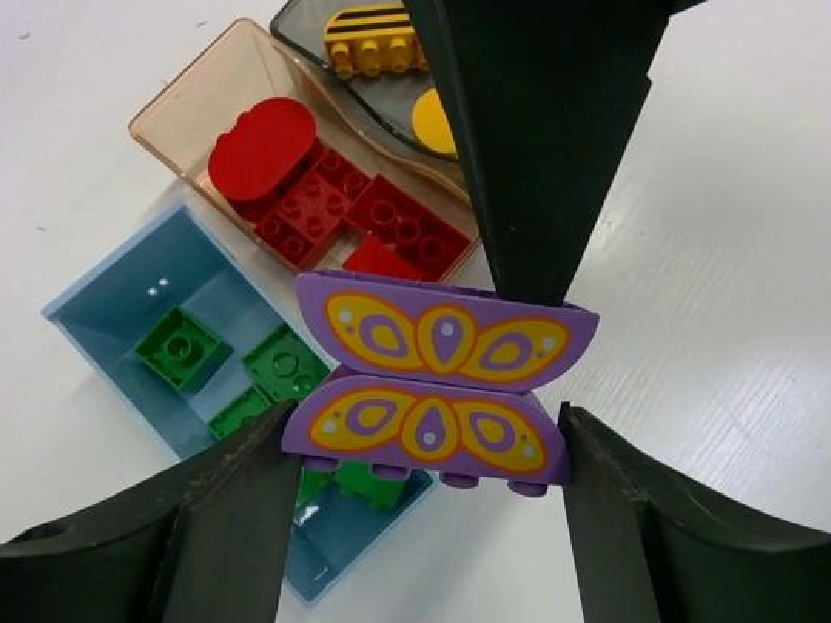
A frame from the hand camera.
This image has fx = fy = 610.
If someone claimed the green lego at (184, 352) is larger than the blue container at (170, 266), would they be in error?
yes

Which should you avoid if you want the smaller object, the green lego at (184, 352) or the blue container at (170, 266)?
the blue container

